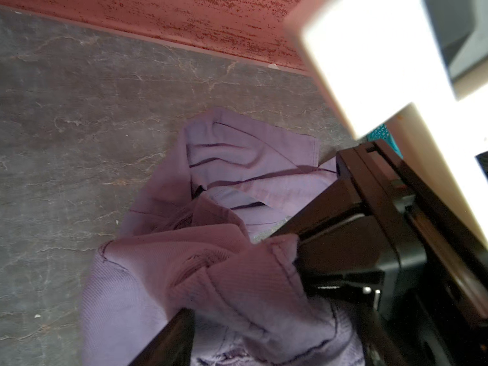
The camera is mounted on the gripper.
Input: Check whether the cloth at (243, 293) sits less than 1.6in away from the jaw tips.
Output: yes
